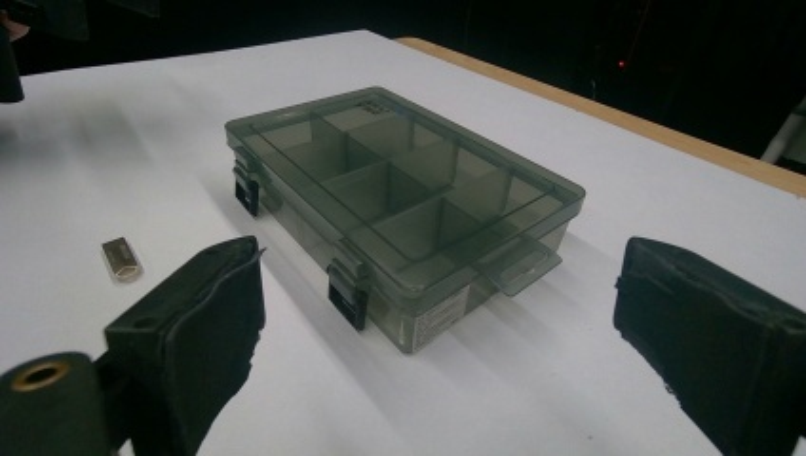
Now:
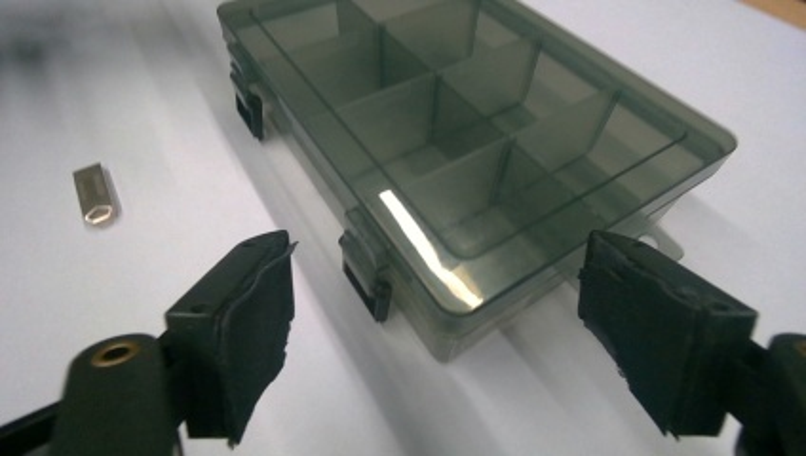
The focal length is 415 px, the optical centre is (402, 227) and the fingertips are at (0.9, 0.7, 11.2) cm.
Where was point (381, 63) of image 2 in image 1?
[346, 158]
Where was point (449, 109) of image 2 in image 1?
[399, 186]
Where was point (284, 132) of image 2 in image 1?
[273, 210]
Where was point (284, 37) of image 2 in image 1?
[277, 141]
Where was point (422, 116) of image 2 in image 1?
[381, 191]
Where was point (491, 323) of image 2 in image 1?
[441, 318]
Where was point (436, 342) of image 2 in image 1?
[402, 327]
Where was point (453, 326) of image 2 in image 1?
[413, 305]
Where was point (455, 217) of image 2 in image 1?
[409, 242]
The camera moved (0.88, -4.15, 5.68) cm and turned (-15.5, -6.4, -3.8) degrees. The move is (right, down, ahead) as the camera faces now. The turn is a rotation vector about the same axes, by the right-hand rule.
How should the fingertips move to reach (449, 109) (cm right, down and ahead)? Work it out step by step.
Same point in image 1: (399, 186)
Lens distortion: small
With the camera's turn undone = (399, 186) rotated by (15.5, 6.4, 3.8) degrees = (454, 67)
Parallax in y = 67 − 109 = -42 px
Pixels from centre = 67 − 227 = -160 px
Depth = (focal length × move down − pixels from centre × move ahead) ÷ parallax = (415 × (-4.15) − (-160) × 5.68) ÷ (-42) = (-1722.25 − (-908.8)) ÷ (-42) = -813.45 ÷ (-42) = 19.4 cm
Right of the camera = (x − centre x) × depth ÷ focal length = (449 − 402) × 19.4 ÷ 415 = 2.2 cm
Down from the camera = (y − centre y) × depth ÷ focal length = (109 − 227) × 19.4 ÷ 415 = -5.5 cm
Offset = (right, down, depth) − fingertips = (2.2, -5.5, 19.4) − (0.9, 0.7, 11.2) = (1.3, -6.2, 8.2) cm
Would the fingertips close on that exact spot? no
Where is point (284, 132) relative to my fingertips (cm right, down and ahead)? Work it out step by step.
Same point in image 1: (273, 210)
Lens distortion: small
With the camera's turn undone = (273, 210) rotated by (15.5, 6.4, 3.8) degrees = (323, 88)
Parallax in y = 88 − 132 = -44 px
Pixels from centre = 88 − 227 = -139 px
Depth = (focal length × move down − pixels from centre × move ahead) ÷ parallax = (415 × (-4.15) − (-139) × 5.68) ÷ (-44) = (-1722.25 − (-789.52)) ÷ (-44) = -932.73 ÷ (-44) = 21.2 cm
Right of the camera = (x − centre x) × depth ÷ focal length = (284 − 402) × 21.2 ÷ 415 = -6.0 cm
Down from the camera = (y − centre y) × depth ÷ focal length = (132 − 227) × 21.2 ÷ 415 = -4.9 cm
Offset = (right, down, depth) − fingertips = (-6.0, -4.9, 21.2) − (0.9, 0.7, 11.2) = (-6.9, -5.6, 10.0) cm
Would the fingertips close on that exact spot? no
